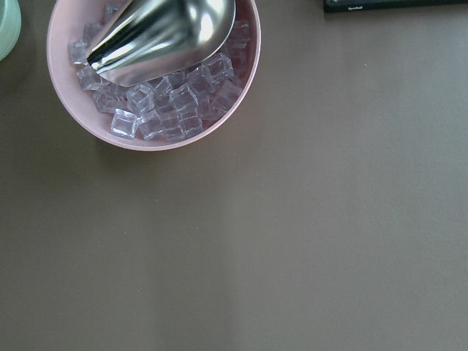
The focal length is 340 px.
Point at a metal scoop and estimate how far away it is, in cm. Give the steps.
Location: (155, 38)
Endpoints: (92, 43), (223, 43)
Size in the image = 223 - 92 = 131 px
Physical size ≈ 13.4 cm
Distance = focal length * physical size / size in the image = 340 * 13.4 / 131 = 34.8 cm
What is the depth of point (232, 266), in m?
0.400
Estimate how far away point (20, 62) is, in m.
0.426
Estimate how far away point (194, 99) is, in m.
0.351
